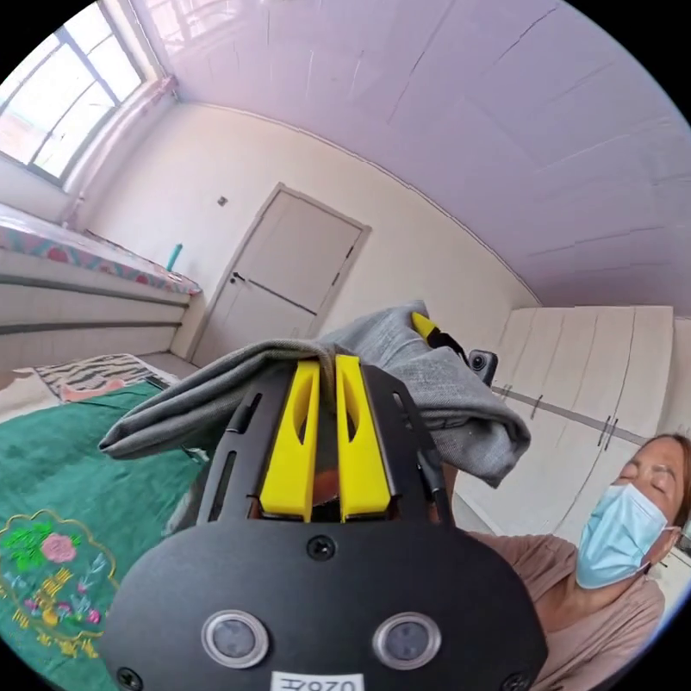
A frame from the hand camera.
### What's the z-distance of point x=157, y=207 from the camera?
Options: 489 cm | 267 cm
267 cm

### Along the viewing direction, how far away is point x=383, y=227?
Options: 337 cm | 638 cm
337 cm

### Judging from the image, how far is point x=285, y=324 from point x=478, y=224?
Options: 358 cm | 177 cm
358 cm

